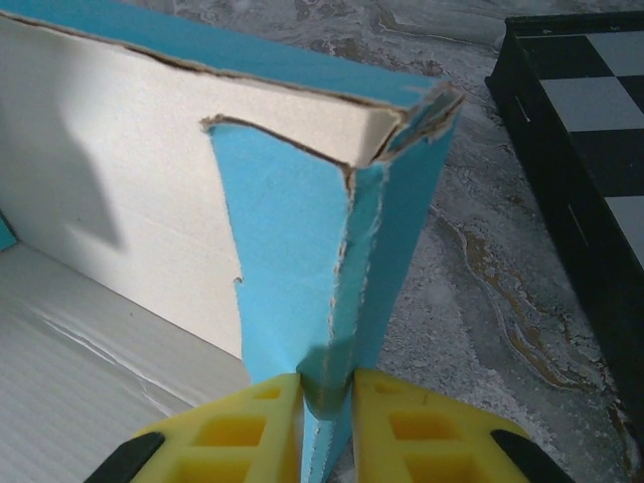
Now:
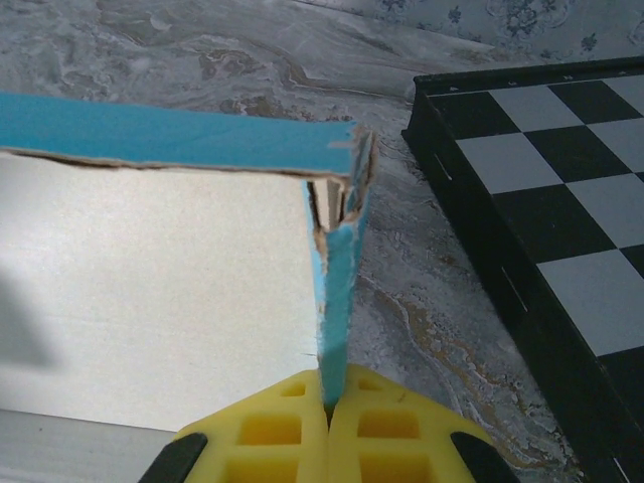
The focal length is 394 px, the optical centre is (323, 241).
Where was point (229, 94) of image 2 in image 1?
[321, 34]
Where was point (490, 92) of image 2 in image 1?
[587, 35]
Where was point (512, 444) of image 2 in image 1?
[552, 364]
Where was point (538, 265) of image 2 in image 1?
[608, 200]
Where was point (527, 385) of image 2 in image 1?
[577, 319]
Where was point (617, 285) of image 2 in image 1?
out of view
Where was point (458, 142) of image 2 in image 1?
[542, 82]
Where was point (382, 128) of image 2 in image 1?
[466, 74]
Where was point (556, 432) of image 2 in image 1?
[600, 362]
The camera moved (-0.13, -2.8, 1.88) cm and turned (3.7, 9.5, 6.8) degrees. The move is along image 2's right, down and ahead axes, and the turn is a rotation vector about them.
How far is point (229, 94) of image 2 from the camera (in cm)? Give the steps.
Match in image 1: (321, 34)
Lens distortion: small
Corrected for the turn = (321, 34) rotated by (-3.7, -9.5, -6.8) degrees = (233, 67)
Parallax in y = 67 - 94 = -27 px
Pixels from centre = 67 - 241 = -174 px
Depth = (focal length · move down - pixels from centre · move ahead) / parallax = (394 · (-2.8) - (-174) · 1.88) / (-27) = (-1103.2 - (-327.12)) / (-27) = -776.08 / (-27) = 28.7 cm
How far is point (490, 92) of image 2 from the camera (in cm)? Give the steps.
Match in image 1: (587, 35)
Lens distortion: small
Corrected for the turn = (587, 35) rotated by (-3.7, -9.5, -6.8) degrees = (474, 59)
Parallax in y = 59 - 92 = -33 px
Pixels from centre = 59 - 241 = -182 px
Depth = (focal length · move down - pixels from centre · move ahead) / parallax = (394 · (-2.8) - (-182) · 1.88) / (-33) = (-1103.2 - (-342.16)) / (-33) = -761.04 / (-33) = 23.1 cm
